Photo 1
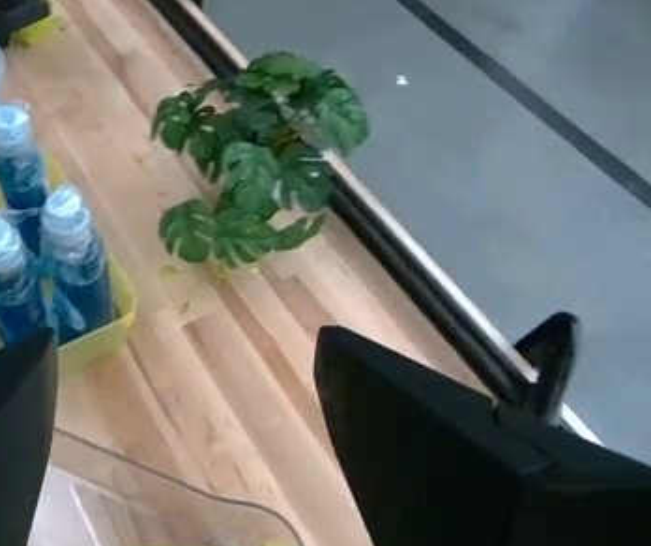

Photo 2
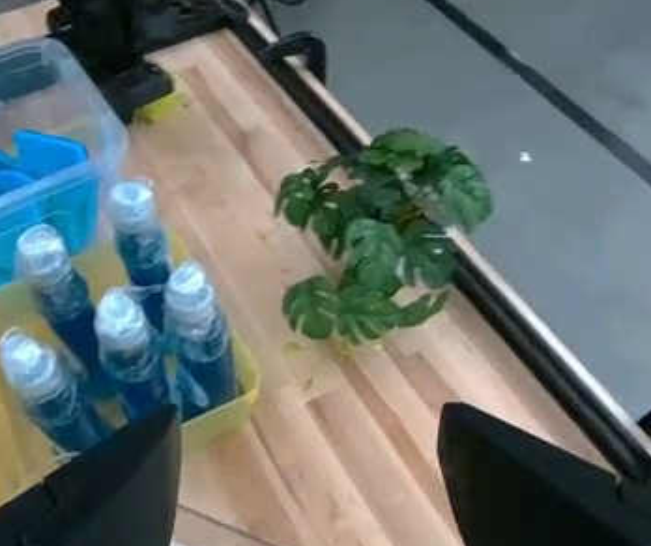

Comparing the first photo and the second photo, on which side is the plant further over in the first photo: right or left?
left
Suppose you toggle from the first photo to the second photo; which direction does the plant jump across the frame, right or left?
right
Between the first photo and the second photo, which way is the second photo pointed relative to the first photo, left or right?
left
